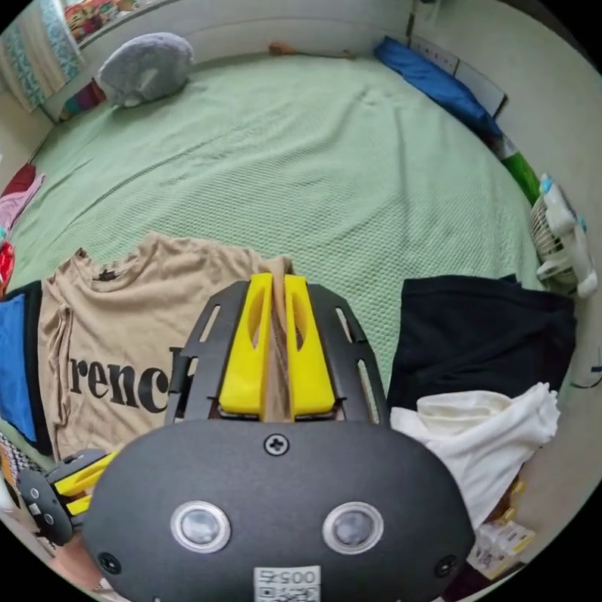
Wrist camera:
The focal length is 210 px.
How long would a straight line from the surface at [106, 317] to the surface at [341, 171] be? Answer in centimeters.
43.3

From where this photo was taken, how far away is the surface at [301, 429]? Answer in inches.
2.0

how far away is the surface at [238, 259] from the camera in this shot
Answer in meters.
0.250

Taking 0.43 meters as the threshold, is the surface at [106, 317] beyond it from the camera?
no

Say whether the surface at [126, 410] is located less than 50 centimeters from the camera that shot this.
yes

